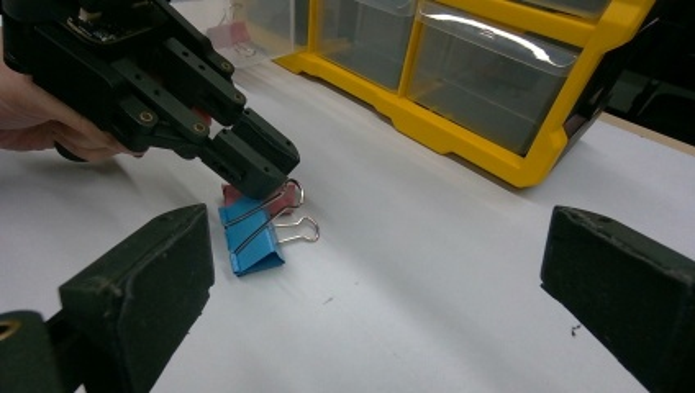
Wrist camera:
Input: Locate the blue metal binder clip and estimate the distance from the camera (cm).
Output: 249,238, 19.0 centimeters
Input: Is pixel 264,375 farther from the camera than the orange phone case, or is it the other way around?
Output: No orange phone case in this image
